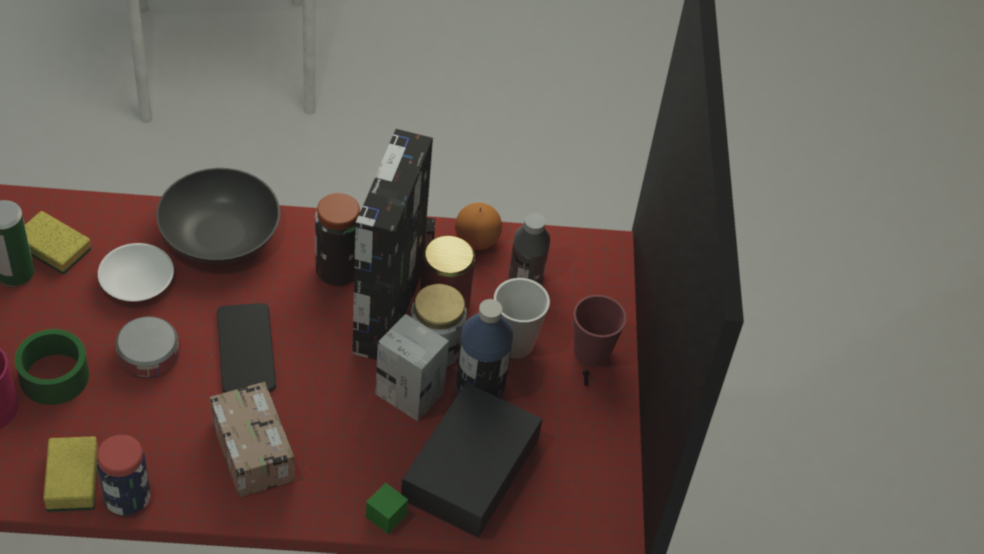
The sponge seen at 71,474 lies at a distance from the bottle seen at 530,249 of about 0.70m.
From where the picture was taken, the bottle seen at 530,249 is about 2.32m away.
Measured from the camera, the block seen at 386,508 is 2.09m away.
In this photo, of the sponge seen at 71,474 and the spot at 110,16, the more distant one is the spot at 110,16.
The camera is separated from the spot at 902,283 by 3.65m.
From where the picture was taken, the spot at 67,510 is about 2.09m away.
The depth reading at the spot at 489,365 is 2.17m.
